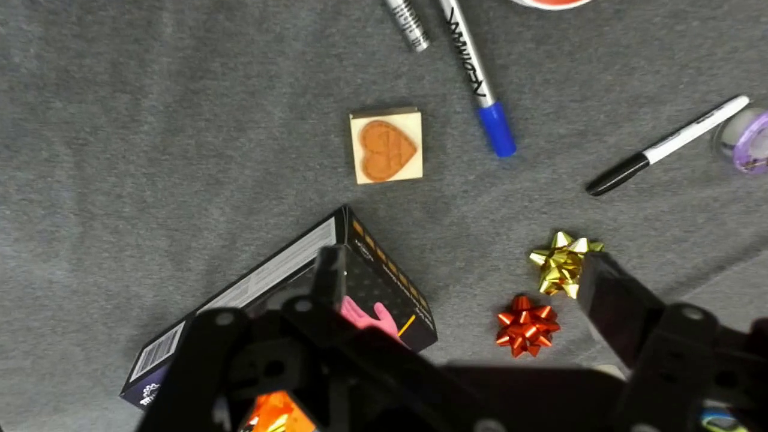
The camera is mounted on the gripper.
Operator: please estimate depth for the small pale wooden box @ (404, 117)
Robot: Estimated at 32.3 centimeters.
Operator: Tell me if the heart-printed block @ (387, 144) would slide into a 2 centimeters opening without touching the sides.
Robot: Nope.
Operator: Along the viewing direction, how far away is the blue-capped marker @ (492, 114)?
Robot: It's roughly 33.0 centimeters from the lens.
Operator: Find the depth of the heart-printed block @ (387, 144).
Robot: About 32.7 centimeters.
